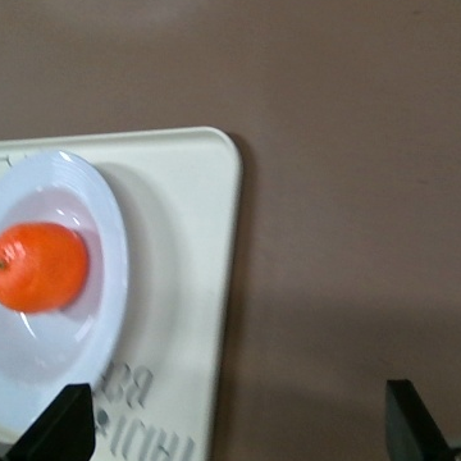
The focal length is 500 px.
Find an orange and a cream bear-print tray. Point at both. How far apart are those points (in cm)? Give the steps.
Orange: at (39, 266), depth ~ 36.5 cm
Cream bear-print tray: at (182, 220), depth ~ 37.1 cm
Difference in the image plane ~ 11.1 cm
Depth difference = 37.1 - 36.5 = 0.6 cm
Total distance = sqrt(difference in the image plane**2 + depth difference**2) = sqrt(11.1**2 + 0.6**2) = 11.1 cm
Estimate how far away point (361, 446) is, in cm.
28.0
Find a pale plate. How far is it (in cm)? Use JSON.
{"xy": [106, 234], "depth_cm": 38.9}
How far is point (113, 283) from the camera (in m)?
0.39
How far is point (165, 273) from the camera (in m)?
0.37
